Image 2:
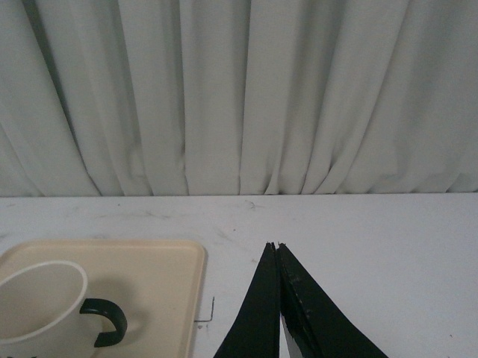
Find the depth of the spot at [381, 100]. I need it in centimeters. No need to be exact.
48 cm.
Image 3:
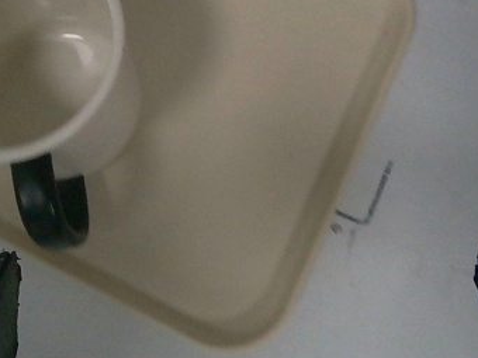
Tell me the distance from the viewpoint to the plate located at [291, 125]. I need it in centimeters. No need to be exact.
30 cm.
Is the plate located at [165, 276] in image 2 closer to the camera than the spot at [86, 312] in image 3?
No.
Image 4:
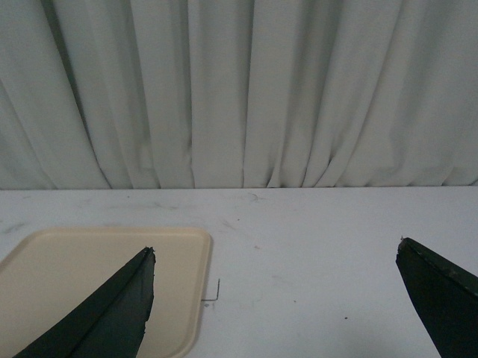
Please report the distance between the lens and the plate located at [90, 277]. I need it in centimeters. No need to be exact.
43 cm.
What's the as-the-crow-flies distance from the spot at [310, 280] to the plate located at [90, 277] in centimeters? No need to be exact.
32 cm.
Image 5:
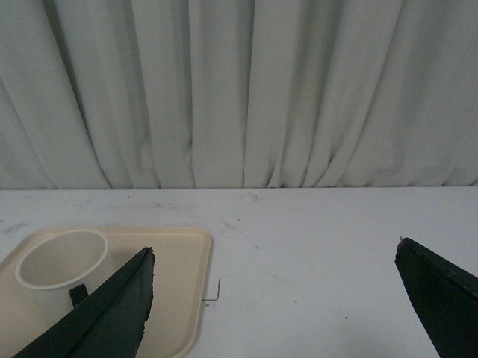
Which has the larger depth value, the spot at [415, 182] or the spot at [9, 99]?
The spot at [415, 182].
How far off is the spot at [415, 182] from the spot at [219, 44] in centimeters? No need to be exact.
49 cm.
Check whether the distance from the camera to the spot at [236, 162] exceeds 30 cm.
Yes.
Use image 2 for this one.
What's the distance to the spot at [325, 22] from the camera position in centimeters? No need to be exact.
43 cm.
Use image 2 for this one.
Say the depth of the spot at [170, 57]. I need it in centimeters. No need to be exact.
43 cm.
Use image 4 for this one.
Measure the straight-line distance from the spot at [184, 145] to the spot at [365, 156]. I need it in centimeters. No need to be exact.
35 cm.
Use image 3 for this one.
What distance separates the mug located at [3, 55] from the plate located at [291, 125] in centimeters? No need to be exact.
16 cm.
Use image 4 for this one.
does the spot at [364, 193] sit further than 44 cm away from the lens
Yes.
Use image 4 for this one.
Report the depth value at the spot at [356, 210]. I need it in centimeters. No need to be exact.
57 cm.
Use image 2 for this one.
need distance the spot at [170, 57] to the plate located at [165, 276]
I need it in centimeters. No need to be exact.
32 cm.
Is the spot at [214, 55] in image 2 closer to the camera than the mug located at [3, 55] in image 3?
No.
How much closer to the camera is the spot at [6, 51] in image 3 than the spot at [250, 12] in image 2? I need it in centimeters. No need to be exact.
12 cm.
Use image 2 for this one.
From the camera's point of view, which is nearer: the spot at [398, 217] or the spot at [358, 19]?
The spot at [358, 19].
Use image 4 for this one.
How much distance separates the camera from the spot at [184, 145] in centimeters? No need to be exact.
56 cm.
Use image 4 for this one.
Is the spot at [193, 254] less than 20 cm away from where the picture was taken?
No.
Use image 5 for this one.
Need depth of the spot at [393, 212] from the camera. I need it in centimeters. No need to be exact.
56 cm.
